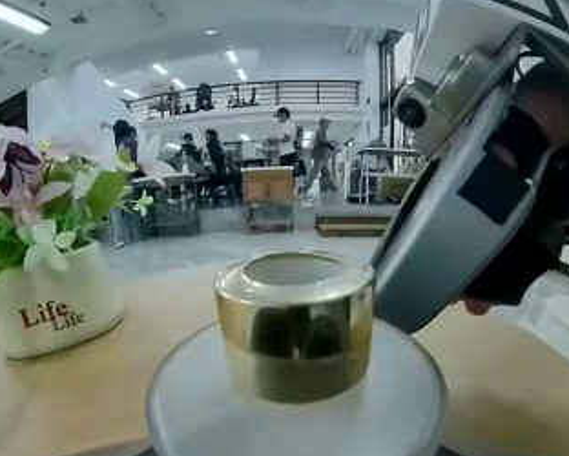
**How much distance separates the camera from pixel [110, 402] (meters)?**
0.126 m

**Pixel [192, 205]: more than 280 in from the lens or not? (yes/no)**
No

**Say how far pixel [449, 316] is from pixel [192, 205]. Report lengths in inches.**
138.7 in

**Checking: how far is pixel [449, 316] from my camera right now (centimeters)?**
22.7 cm

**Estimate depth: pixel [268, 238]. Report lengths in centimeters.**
296.9 cm

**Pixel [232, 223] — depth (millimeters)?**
3567 mm

